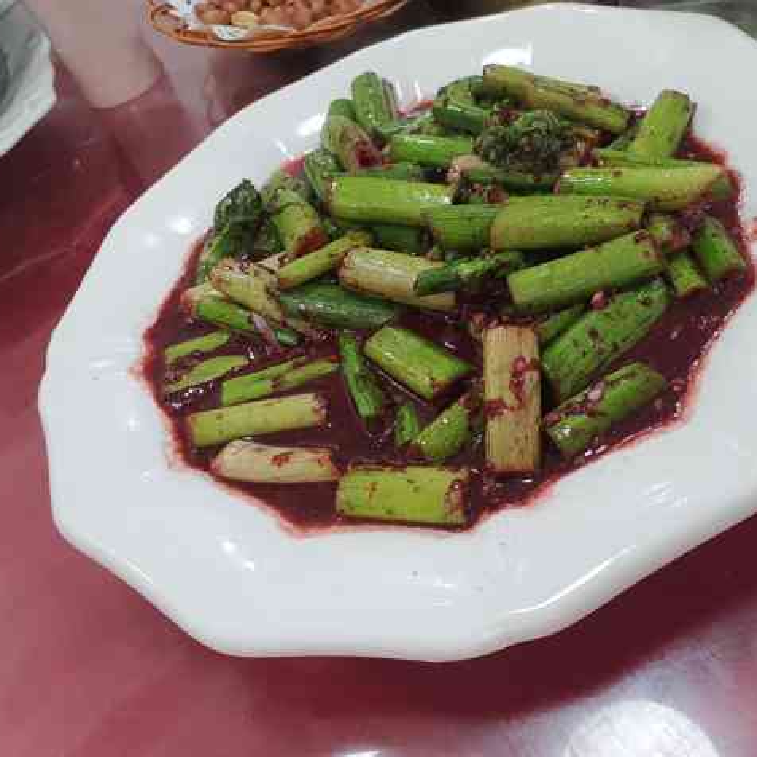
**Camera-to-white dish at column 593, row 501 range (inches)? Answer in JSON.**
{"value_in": 16}

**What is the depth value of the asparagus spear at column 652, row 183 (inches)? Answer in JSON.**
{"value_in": 19}

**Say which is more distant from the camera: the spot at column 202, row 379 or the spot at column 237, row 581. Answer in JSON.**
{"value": "spot at column 202, row 379"}

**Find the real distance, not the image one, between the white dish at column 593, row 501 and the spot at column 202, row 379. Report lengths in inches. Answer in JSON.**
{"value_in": 7}

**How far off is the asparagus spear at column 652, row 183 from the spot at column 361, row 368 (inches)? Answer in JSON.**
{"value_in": 5}

